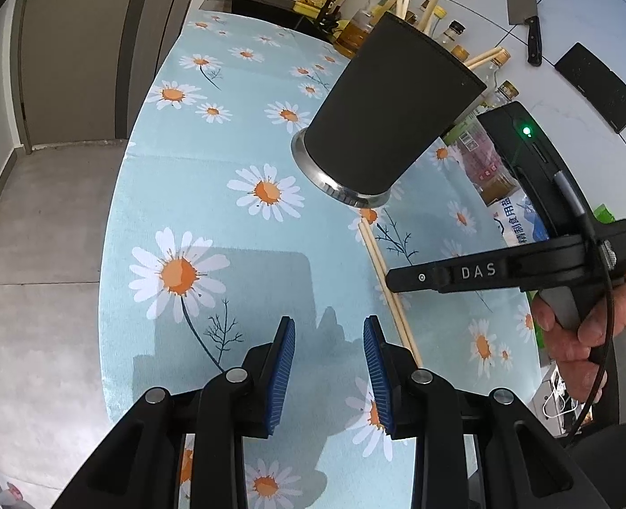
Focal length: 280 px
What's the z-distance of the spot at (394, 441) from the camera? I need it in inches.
6.0 inches.
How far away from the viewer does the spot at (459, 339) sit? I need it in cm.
23.1 centimetres.
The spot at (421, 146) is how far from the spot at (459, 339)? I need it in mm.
184 millimetres.
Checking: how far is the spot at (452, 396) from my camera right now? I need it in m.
0.065 metres.
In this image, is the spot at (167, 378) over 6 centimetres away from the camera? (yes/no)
Yes.
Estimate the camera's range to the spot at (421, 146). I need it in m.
0.214 metres.
